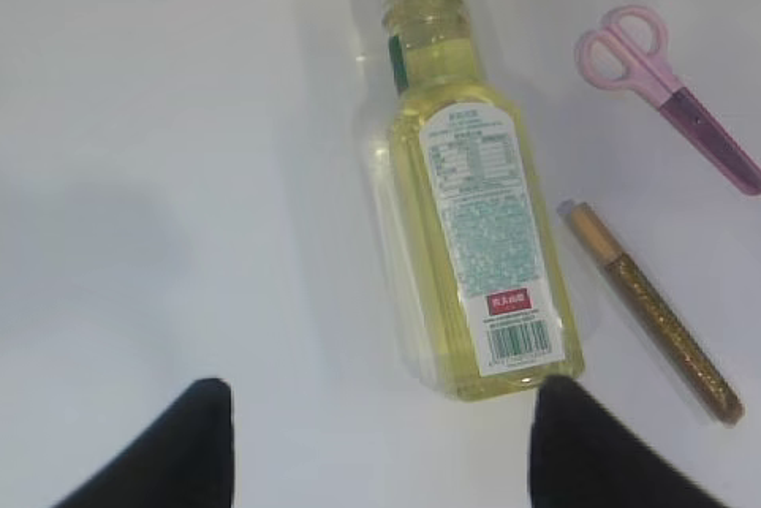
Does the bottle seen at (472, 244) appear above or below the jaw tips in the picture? above
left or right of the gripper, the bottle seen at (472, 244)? right
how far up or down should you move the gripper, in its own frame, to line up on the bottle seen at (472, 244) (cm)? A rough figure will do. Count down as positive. 5
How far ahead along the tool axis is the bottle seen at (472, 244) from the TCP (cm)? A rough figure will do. 21
